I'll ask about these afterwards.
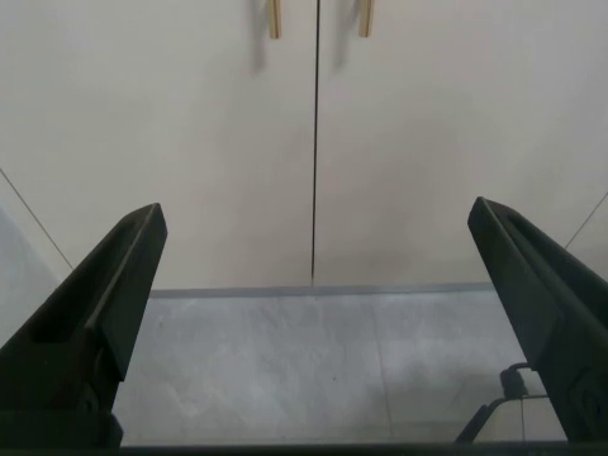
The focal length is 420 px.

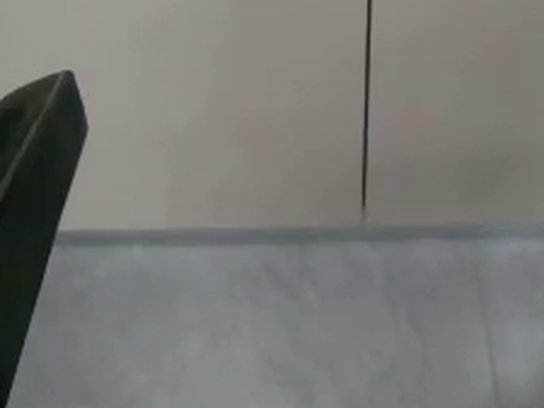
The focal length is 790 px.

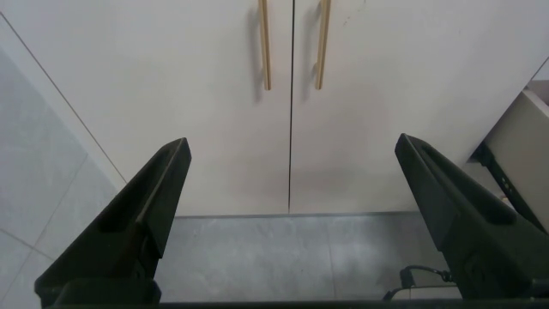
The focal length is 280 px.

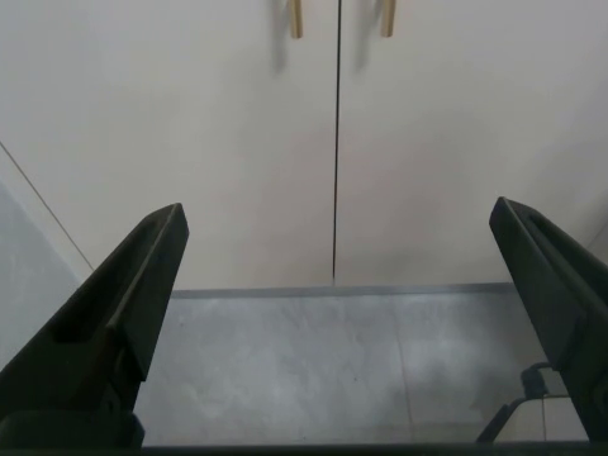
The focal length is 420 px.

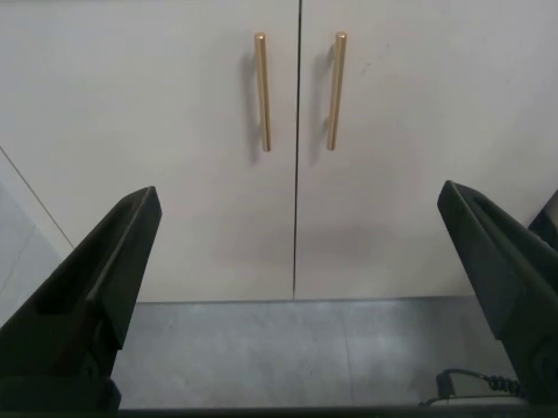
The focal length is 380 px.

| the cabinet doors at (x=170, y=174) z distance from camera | 576mm |
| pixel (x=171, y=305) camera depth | 868mm |
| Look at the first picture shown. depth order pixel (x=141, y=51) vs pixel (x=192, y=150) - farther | Pixel (x=192, y=150) |
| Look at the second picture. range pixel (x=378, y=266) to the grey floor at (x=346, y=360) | 97mm |
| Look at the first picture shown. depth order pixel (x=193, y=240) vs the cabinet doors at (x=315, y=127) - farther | Pixel (x=193, y=240) |
